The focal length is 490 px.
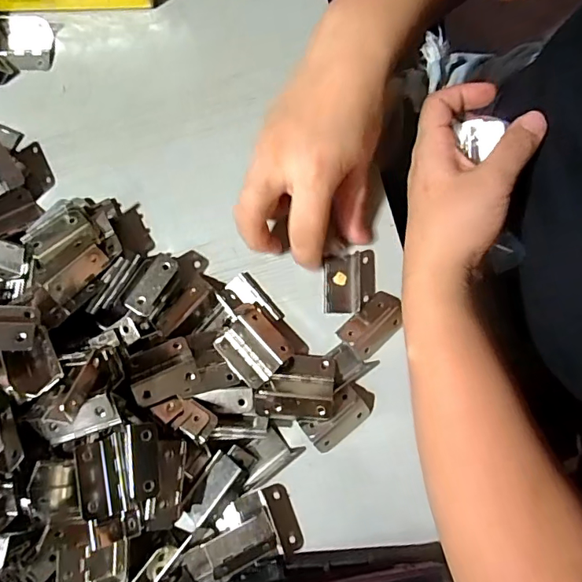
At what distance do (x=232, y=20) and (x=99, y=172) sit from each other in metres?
0.161

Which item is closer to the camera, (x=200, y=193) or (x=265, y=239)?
(x=265, y=239)

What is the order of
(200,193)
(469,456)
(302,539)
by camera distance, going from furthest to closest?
(200,193) → (302,539) → (469,456)

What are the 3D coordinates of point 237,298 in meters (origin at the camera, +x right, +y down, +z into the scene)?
(-0.036, 0.005, 0.331)

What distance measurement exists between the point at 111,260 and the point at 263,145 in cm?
12.3

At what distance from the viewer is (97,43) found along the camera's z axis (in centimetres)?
38.2

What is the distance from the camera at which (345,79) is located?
284 millimetres

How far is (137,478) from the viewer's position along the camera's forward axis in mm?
267

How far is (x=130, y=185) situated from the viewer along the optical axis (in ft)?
1.160

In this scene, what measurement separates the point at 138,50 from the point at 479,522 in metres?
0.393

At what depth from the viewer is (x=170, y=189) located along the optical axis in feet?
1.163

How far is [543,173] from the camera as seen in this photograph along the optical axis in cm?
29.0

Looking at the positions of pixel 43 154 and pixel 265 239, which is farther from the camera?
pixel 43 154

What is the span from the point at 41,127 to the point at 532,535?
0.406m

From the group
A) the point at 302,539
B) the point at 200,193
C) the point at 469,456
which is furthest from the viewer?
the point at 200,193

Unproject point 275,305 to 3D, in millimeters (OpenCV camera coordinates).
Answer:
(-10, 10, 329)

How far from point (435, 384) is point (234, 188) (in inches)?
7.66

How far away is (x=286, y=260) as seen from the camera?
337 millimetres

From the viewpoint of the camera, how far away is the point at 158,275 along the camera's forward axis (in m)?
0.315

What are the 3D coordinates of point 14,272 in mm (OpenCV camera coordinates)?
(-178, -12, 315)

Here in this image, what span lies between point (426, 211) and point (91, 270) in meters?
0.212

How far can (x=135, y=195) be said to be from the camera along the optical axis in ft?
1.154

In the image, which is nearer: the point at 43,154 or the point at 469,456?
the point at 469,456
